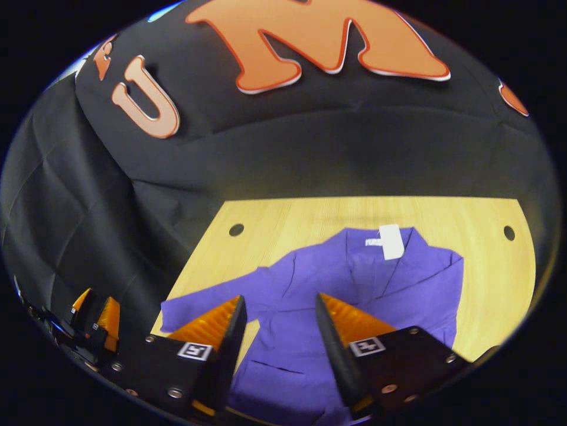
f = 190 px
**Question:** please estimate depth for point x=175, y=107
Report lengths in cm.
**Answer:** 33.2 cm

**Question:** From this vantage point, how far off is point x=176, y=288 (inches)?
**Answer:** 19.3 in

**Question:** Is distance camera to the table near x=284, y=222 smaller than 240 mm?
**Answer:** No

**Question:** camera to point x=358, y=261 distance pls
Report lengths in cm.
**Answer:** 37.0 cm

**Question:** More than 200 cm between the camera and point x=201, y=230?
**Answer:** No

